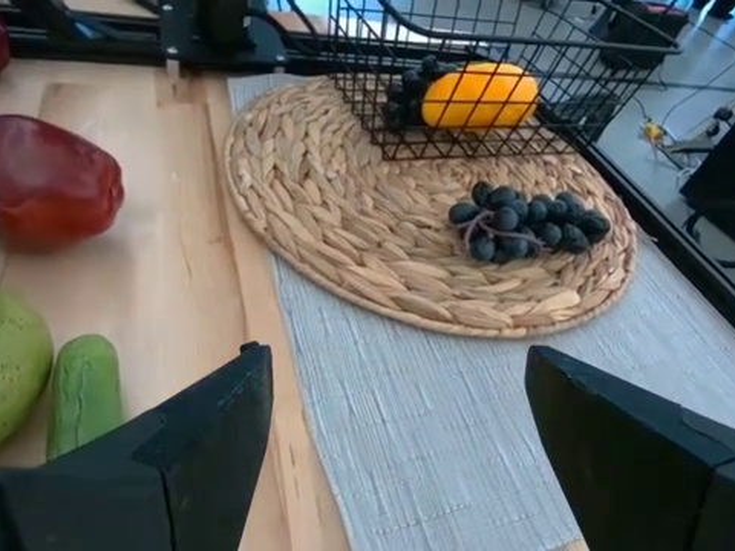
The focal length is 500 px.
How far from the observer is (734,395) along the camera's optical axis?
0.355 metres

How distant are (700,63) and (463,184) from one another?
4.404m

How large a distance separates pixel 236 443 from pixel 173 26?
0.539m

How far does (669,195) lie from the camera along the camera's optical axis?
7.706ft

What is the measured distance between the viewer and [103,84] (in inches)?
17.86

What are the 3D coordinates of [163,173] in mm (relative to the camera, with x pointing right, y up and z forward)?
(-160, 80, 386)

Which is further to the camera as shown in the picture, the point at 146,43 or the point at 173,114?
the point at 146,43

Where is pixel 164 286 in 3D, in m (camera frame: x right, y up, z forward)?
(-0.128, -0.007, 0.312)

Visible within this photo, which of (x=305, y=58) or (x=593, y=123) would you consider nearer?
(x=305, y=58)

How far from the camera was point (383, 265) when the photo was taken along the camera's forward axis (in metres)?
0.348

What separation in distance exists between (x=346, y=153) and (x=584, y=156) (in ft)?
0.907

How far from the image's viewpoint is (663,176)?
2465mm

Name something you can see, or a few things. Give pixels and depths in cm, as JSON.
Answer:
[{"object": "yellow mango", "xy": [480, 92], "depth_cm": 43.0}]

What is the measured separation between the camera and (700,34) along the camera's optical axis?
4347mm

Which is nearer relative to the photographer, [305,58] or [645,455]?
[645,455]

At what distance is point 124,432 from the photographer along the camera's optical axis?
0.066 meters

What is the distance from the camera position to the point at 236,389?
0.265 ft

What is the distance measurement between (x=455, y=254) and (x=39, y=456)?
0.284 metres
